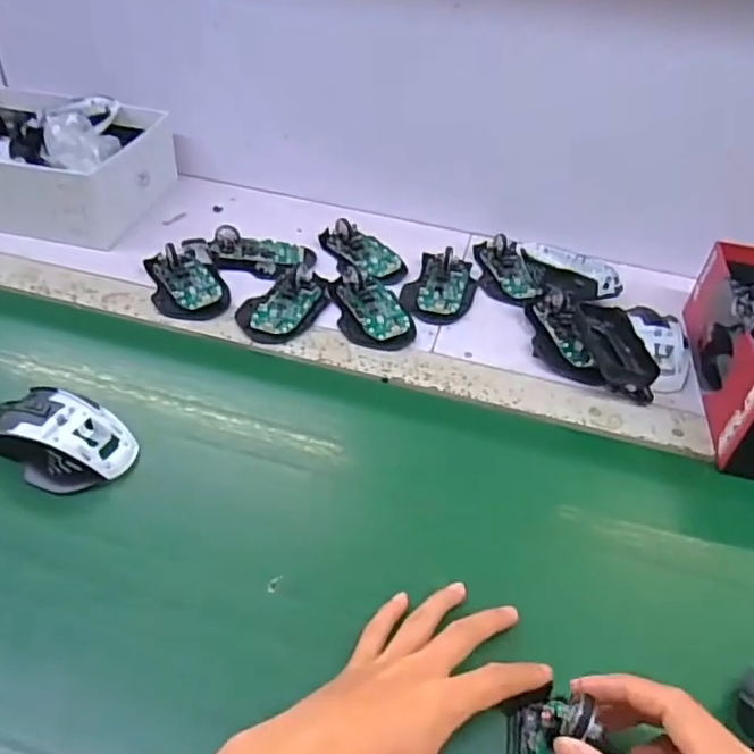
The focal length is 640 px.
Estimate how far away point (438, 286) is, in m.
0.67
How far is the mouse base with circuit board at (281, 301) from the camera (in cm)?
64.3
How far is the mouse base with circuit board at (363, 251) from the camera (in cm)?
71.8
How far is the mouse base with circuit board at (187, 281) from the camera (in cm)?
65.9
